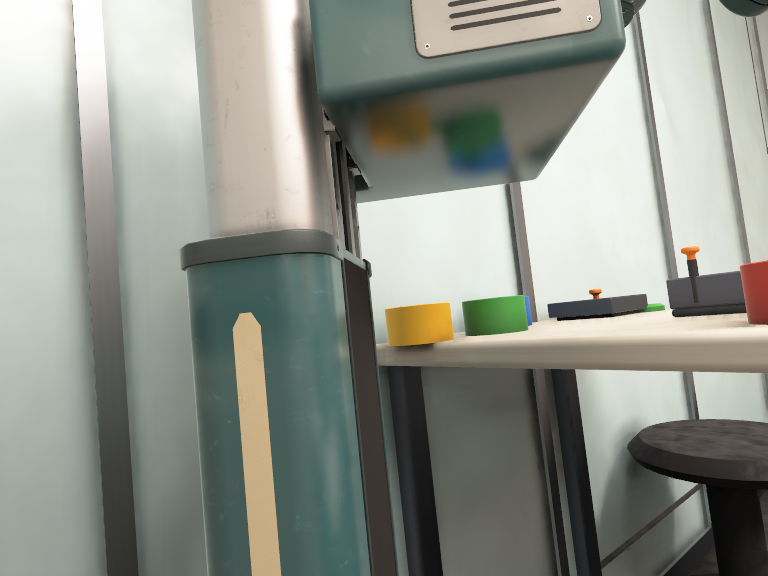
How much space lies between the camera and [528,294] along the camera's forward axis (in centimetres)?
104.0

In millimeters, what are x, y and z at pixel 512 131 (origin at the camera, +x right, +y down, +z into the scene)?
(109, -133, 398)

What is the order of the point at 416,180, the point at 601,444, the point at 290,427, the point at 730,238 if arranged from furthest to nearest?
1. the point at 730,238
2. the point at 601,444
3. the point at 416,180
4. the point at 290,427

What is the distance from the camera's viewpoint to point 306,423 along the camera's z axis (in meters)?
0.288

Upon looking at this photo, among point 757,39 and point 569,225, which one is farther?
point 757,39

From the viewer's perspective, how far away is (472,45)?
297 millimetres

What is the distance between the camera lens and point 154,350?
1.923 feet

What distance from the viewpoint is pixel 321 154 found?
0.344m

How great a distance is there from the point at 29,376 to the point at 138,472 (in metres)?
0.163

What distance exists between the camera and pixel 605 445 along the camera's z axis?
3.941ft

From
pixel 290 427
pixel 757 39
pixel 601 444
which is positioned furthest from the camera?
pixel 757 39

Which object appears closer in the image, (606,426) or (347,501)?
(347,501)

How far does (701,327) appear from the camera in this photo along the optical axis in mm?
455

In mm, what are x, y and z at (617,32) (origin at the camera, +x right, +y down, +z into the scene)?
(144, -157, 288)

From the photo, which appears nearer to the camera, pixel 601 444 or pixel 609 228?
pixel 601 444

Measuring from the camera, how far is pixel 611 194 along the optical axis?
1.385 meters

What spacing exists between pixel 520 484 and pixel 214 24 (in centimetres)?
97.4

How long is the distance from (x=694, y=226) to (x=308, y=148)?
6.218ft

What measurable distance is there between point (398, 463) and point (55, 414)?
0.500 m

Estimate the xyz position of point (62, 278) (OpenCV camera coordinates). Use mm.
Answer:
(-369, -11, 537)

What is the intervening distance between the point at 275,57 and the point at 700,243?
6.377 feet

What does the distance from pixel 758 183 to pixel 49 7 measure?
2939 mm

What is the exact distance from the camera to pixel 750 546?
1051 millimetres
